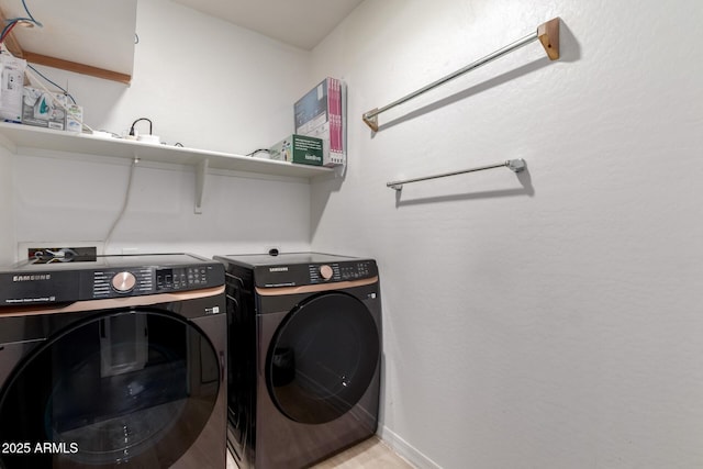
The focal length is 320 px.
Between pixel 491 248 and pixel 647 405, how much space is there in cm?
59

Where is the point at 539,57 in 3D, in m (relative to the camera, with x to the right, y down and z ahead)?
(0.62, -0.59, 1.06)

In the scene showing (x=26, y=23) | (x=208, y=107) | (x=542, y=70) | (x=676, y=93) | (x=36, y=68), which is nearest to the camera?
(x=676, y=93)

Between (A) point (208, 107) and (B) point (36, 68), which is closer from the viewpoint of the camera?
(B) point (36, 68)

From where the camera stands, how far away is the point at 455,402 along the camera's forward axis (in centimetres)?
133

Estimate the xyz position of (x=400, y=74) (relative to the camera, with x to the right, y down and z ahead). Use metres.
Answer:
(0.24, -0.80, 1.60)

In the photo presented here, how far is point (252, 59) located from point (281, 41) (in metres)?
0.28

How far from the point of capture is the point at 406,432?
155cm

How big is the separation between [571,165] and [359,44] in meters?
1.41

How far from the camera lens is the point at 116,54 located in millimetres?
1511

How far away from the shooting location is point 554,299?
40.7 inches

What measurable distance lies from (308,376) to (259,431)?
0.91 ft

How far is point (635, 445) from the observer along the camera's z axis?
2.84 ft

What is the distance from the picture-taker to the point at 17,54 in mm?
1461

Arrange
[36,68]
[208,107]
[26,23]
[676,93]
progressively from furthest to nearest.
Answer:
[208,107] → [36,68] → [26,23] → [676,93]

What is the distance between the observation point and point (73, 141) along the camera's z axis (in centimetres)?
141

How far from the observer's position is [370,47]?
179 centimetres

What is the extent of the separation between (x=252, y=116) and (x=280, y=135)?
221 mm

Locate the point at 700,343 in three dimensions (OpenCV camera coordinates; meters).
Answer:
(0.83, 0.26, 0.77)

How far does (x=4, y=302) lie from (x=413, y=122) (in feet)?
5.17

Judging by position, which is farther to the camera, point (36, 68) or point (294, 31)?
point (294, 31)

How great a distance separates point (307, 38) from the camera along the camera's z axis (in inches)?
88.3

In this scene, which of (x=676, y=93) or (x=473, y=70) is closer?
(x=676, y=93)
